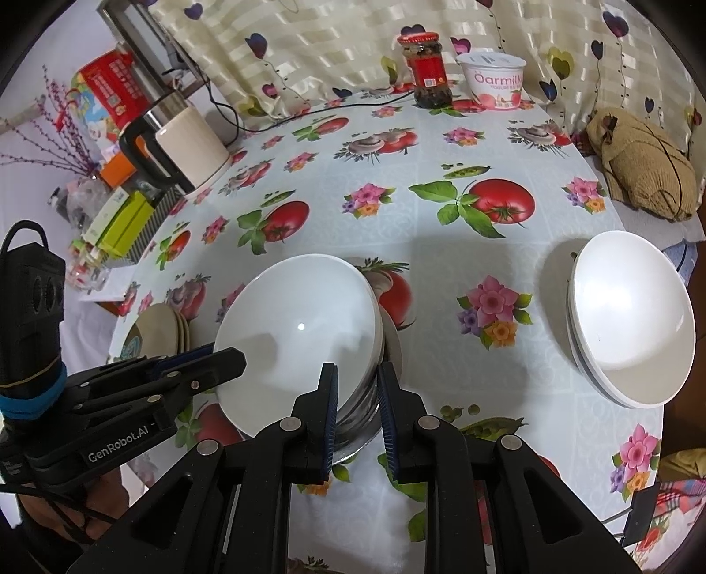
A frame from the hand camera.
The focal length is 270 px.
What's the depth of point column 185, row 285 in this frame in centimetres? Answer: about 33.2 cm
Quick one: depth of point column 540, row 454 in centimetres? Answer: about 12.1 cm
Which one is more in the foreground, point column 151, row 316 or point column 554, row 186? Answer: point column 554, row 186
